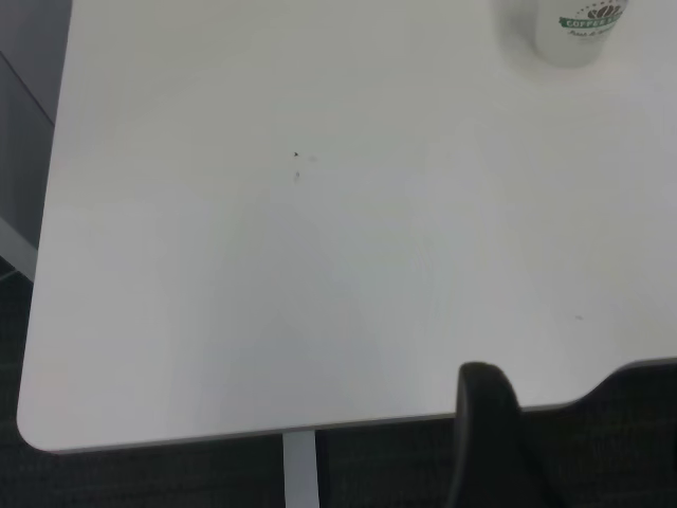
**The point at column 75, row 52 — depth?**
637 millimetres

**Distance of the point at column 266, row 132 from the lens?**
584 millimetres

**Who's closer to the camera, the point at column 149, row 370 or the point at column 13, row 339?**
the point at column 149, row 370

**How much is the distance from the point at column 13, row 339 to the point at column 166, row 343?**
1123 millimetres

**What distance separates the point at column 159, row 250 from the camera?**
540 millimetres

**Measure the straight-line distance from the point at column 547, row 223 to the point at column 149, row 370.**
335 millimetres

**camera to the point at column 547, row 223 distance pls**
529 millimetres

